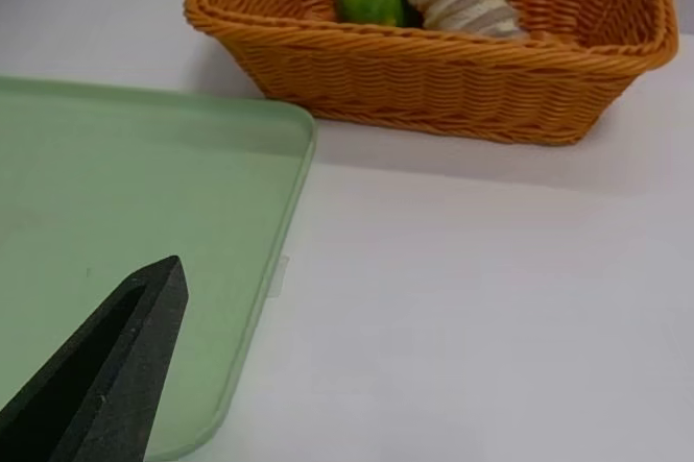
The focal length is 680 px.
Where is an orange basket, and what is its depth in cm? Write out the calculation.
Location: (440, 72)
Endpoints: (209, 36), (677, 36)
Size in the image = 677 − 209 = 468 px
True size ≈ 26.7 cm
Distance = focal length × true size ÷ size in the image = 680 × 26.7 ÷ 468 = 38.8 cm
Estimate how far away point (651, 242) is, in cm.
40.6
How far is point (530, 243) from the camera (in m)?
0.405
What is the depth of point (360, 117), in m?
0.466
